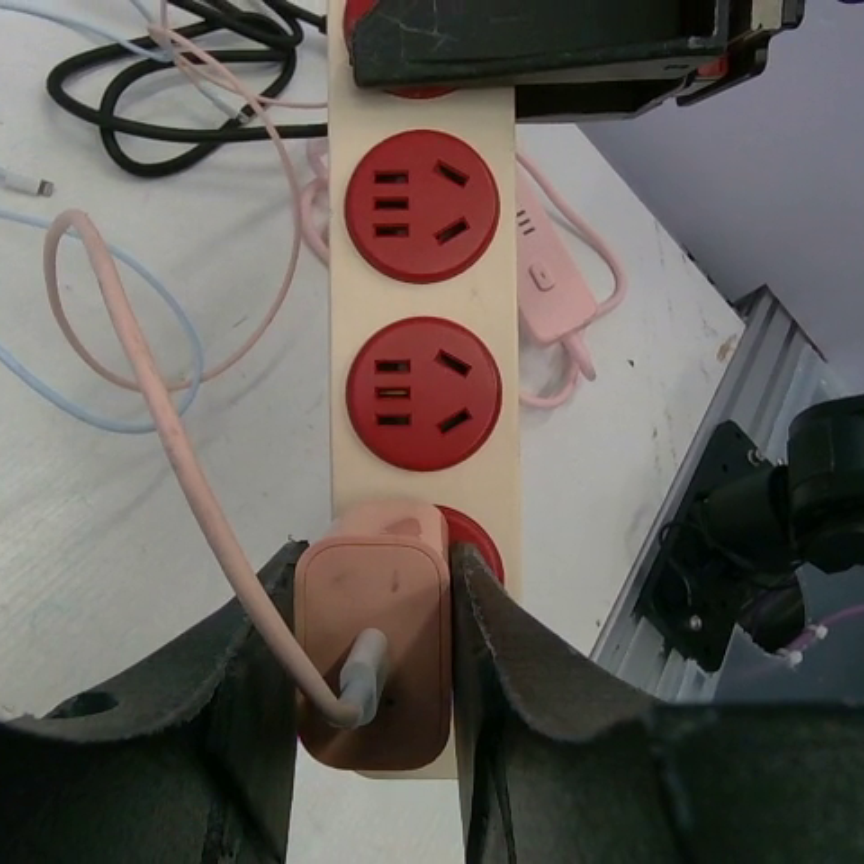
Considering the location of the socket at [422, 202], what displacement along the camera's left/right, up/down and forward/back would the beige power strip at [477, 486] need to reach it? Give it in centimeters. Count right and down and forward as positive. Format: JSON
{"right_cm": -1.3, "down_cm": -6.7, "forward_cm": -0.3}
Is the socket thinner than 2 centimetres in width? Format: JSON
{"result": false}
